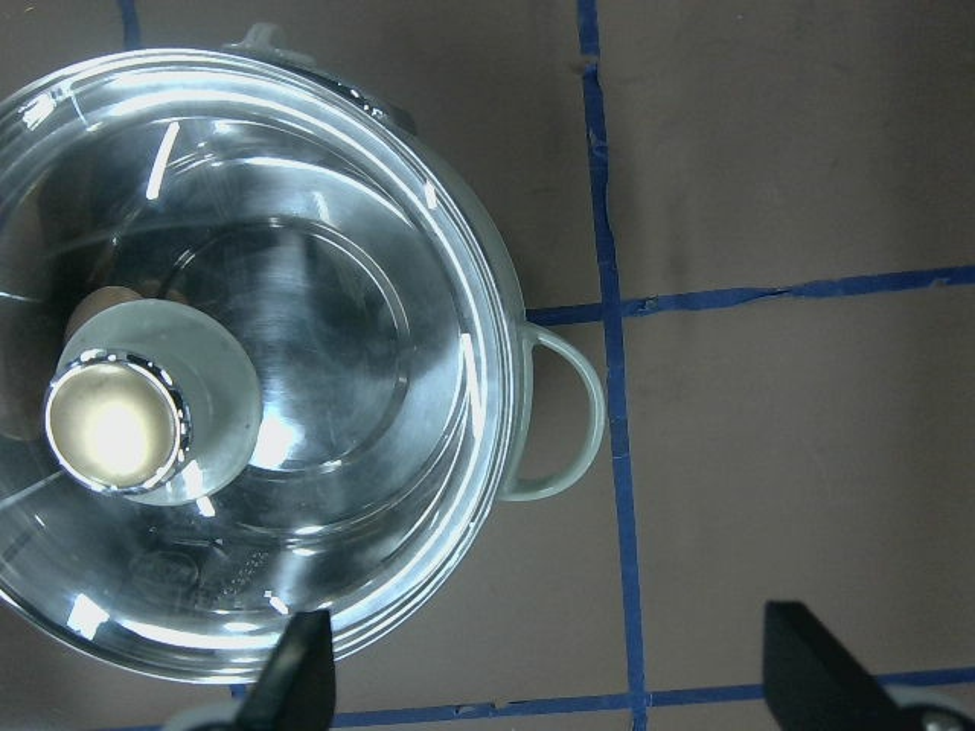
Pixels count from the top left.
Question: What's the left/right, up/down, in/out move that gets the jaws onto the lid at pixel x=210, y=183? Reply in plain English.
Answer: To get to the lid at pixel x=210, y=183: 14.0 centimetres left, 12.6 centimetres up and 17.4 centimetres forward.

